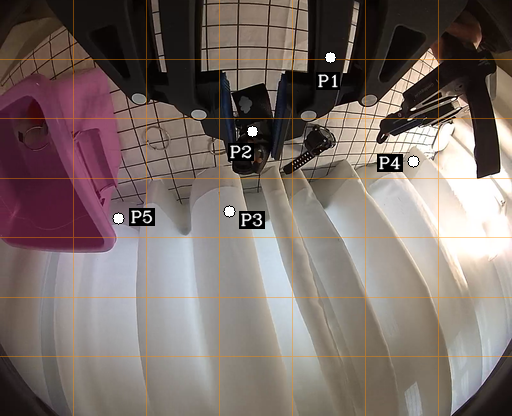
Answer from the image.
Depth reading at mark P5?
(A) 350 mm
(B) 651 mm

A

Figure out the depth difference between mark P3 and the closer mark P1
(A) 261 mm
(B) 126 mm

A

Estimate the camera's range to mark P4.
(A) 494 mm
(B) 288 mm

A

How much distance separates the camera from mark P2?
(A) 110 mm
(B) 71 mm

A

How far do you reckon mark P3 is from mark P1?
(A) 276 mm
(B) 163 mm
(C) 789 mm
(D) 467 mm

A

